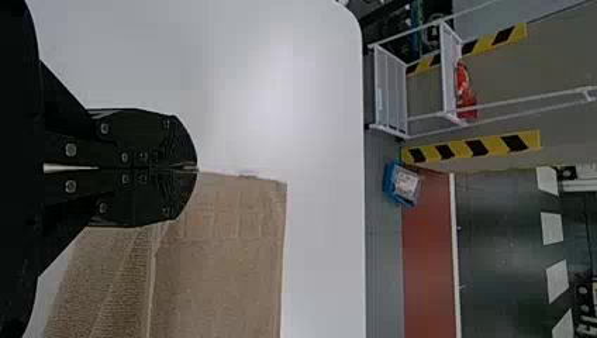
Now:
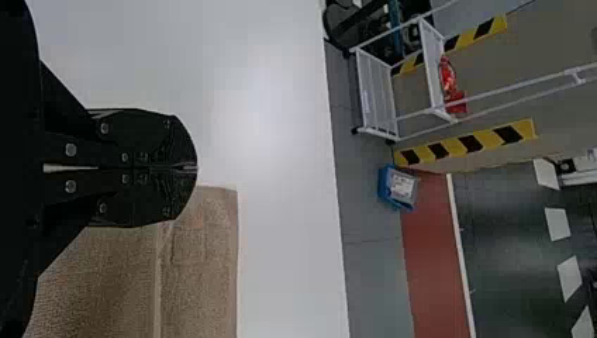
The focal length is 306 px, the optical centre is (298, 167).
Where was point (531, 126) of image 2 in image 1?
[537, 137]
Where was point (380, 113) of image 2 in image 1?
[393, 111]
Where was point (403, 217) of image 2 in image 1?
[404, 213]
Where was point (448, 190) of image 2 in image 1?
[450, 189]
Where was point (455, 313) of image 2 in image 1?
[444, 306]
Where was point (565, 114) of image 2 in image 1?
[572, 129]
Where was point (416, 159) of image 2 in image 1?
[422, 158]
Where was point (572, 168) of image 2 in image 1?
[573, 175]
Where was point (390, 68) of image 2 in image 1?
[406, 66]
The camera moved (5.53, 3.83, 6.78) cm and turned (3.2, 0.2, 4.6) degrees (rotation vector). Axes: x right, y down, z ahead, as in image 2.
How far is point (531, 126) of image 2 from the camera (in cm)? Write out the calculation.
Same point in image 1: (537, 137)
Lens distortion: small
With the camera's turn undone = (537, 137) rotated by (-3.2, -0.2, -4.6) degrees = (531, 135)
Shift in y = 135 − 126 = 9 px, too small to triangulate
Depth ≈ 152.0 cm
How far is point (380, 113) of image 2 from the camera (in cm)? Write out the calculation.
Same point in image 1: (393, 111)
Lens distortion: small
With the camera's turn undone = (393, 111) rotated by (-3.2, -0.2, -4.6) degrees = (387, 121)
Shift in y = 121 − 113 = 8 px, too small to triangulate
Depth ≈ 196.0 cm
